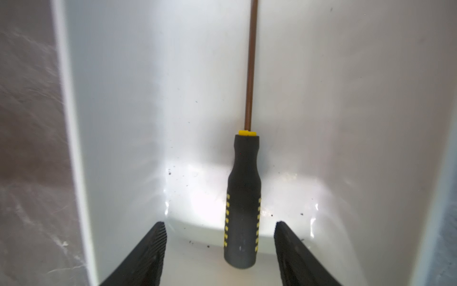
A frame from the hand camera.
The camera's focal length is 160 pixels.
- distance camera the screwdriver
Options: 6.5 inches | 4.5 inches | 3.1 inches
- 4.5 inches
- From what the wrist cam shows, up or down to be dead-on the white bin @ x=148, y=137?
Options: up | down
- up
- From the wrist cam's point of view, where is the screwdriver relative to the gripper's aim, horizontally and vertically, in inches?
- 0.6 inches right, then 0.3 inches up.
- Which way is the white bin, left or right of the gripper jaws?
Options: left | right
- left
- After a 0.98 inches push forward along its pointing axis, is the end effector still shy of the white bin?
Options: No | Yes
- Yes
